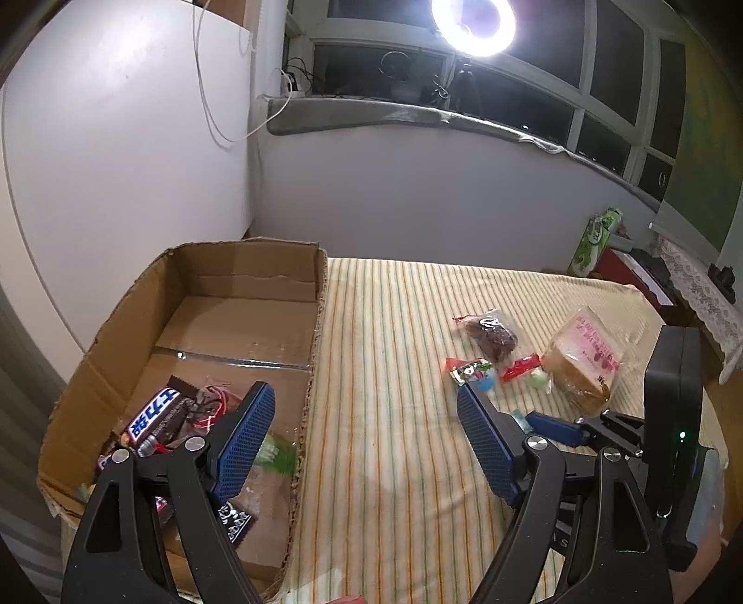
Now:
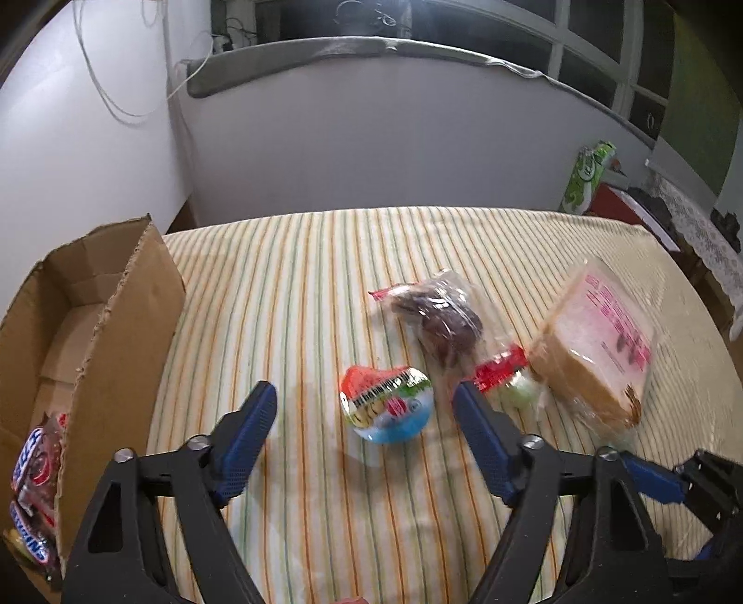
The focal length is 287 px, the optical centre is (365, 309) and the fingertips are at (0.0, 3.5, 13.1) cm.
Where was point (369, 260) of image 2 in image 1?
[447, 300]
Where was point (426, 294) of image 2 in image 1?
[488, 320]
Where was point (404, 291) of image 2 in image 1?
[473, 318]
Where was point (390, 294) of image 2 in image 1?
[464, 320]
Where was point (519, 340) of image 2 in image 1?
[536, 351]
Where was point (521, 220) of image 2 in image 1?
[538, 280]
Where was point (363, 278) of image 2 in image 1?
[445, 310]
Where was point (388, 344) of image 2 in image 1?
[464, 348]
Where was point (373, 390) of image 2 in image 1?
[464, 367]
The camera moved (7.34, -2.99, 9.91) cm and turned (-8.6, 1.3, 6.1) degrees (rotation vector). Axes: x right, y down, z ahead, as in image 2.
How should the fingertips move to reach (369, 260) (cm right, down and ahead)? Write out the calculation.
Match in image 1: (447, 300)
Lens distortion: small
Corrected for the turn = (447, 300) rotated by (8.6, -1.3, -6.1) degrees = (438, 248)
Disparity in x = 438 − 369 = 69 px
Pixels from centre = 438 − 365 = 73 px
Depth = (focal length × move right − pixels from centre × move ahead) ÷ disparity = (287 × 7.34 − 73 × 9.91) ÷ 69 = (2106.58 − 723.43) ÷ 69 = 1383.15 ÷ 69 = 20.0 cm
Right of the camera = (x − centre x) × depth ÷ focal length = (369 − 365) × 20.0 ÷ 287 = 0.3 cm
Down from the camera = (y − centre y) × depth ÷ focal length = (260 − 309) × 20.0 ÷ 287 = -3.4 cm
From the fingertips = (right, down, depth) − fingertips = (0.3, -3.4, 20.0) − (0.0, 3.5, 13.1) = (0.3, -6.9, 6.9) cm
Is that point where the fingertips would close? no
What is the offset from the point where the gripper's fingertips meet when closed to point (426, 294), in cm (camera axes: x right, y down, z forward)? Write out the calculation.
Match in image 1: (488, 320)
Lens distortion: too large to triangulate
Estimated depth ≈ 14.7 cm
Right of the camera = (x − centre x) × depth ÷ focal length = (426 − 365) × 14.7 ÷ 287 = 3.1 cm
Down from the camera = (y − centre y) × depth ÷ focal length = (294 − 309) × 14.7 ÷ 287 = -0.8 cm
From the fingertips = (right, down, depth) − fingertips = (3.1, -0.8, 14.7) − (0.0, 3.5, 13.1) = (3.1, -4.3, 1.6) cm
Is that point where the fingertips would close? no
